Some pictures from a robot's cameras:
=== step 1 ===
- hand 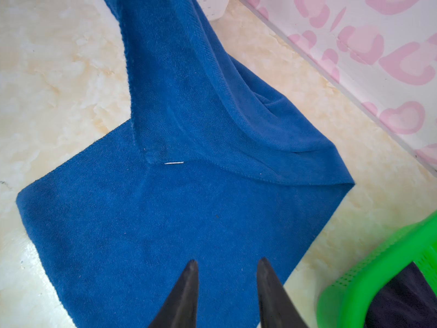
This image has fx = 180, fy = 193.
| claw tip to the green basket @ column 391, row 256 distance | 14.5 centimeters |
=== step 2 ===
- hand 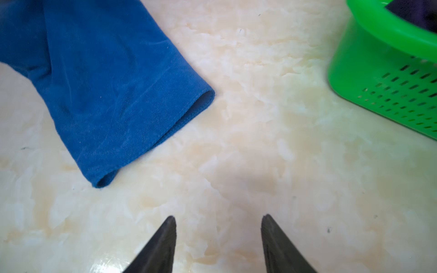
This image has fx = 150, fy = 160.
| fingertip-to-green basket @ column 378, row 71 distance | 18.3 centimeters |
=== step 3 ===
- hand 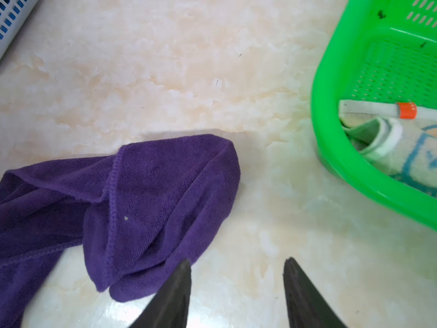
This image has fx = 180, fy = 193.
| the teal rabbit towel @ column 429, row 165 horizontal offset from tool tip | 13.3 centimeters right |
